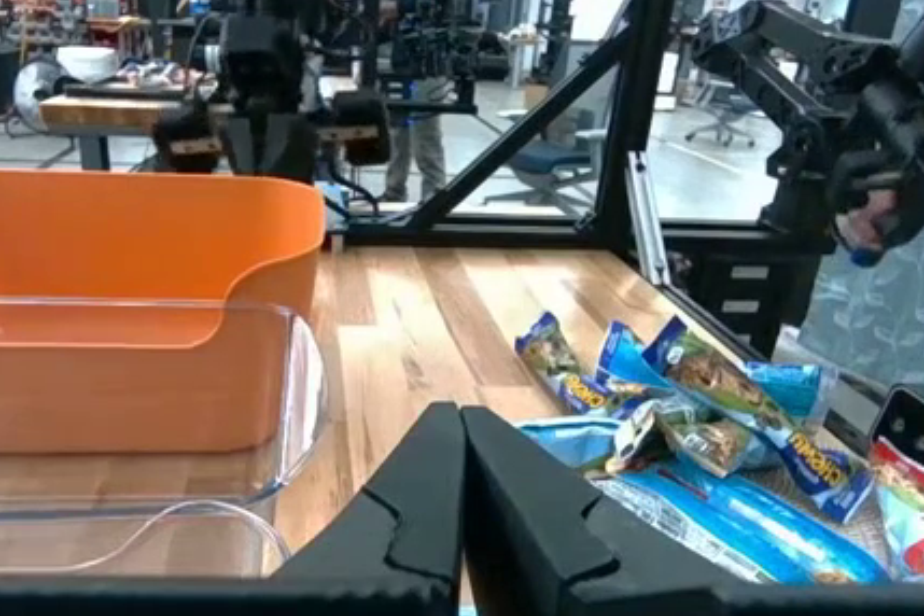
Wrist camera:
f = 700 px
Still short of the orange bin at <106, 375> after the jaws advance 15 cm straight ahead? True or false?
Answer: True.
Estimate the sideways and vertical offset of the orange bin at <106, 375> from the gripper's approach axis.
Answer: It's 0.161 m to the left and 0.089 m down.
